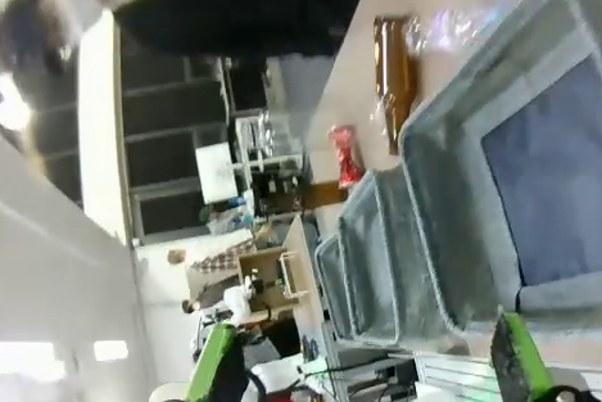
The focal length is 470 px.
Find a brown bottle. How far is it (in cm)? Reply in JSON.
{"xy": [395, 67], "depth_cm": 58.7}
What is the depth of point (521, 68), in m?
0.377
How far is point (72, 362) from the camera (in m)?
3.167
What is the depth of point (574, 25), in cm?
30.2
